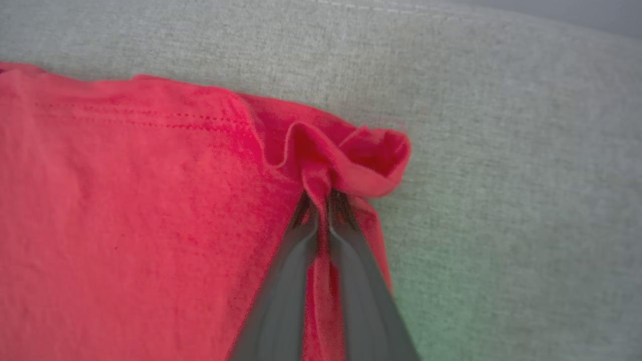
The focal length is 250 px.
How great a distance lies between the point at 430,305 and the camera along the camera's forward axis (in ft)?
0.33

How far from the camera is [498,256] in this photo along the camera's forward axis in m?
0.10

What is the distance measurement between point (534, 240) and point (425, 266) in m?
0.05

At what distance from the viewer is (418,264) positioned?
0.334 feet

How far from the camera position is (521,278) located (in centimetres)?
9.8

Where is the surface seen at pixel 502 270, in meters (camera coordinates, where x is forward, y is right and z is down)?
(0.099, 0.076, 0.038)

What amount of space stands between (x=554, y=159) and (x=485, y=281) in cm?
5.8

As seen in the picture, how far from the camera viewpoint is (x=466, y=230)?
0.329 ft

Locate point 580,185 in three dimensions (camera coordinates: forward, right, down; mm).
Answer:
(98, 111, 3)

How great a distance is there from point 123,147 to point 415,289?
14.6 cm

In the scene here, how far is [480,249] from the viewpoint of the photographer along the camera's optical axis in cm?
10.0

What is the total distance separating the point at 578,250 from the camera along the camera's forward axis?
9.6cm

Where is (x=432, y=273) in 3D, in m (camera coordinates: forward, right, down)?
(0.101, 0.047, 0.040)

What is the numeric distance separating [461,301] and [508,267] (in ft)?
0.08

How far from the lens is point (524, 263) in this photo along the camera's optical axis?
0.322ft

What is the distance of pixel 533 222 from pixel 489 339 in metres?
0.05

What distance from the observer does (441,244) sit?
101 mm

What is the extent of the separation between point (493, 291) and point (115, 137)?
7.16 inches
